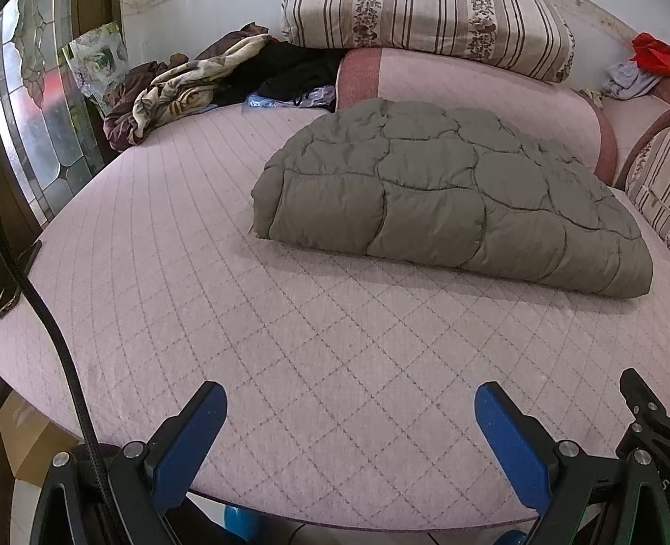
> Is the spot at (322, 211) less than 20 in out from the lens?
yes
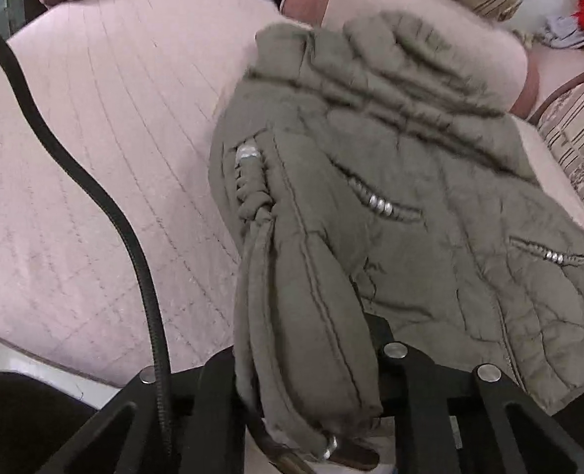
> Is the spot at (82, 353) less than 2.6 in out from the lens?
no
